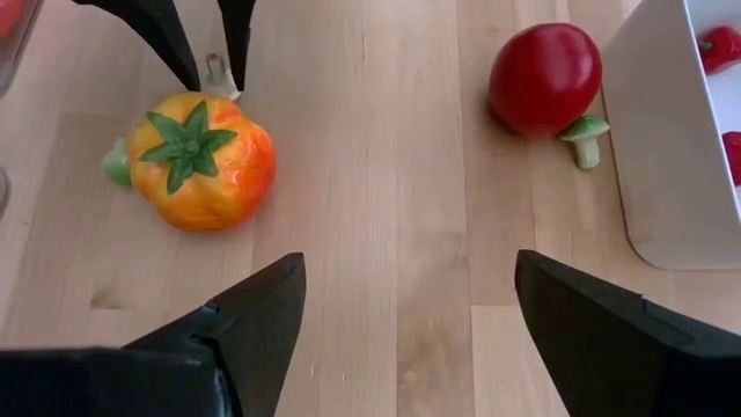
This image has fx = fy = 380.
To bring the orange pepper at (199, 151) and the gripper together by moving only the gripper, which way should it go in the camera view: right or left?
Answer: left
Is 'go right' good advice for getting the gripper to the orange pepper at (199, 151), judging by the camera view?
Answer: no
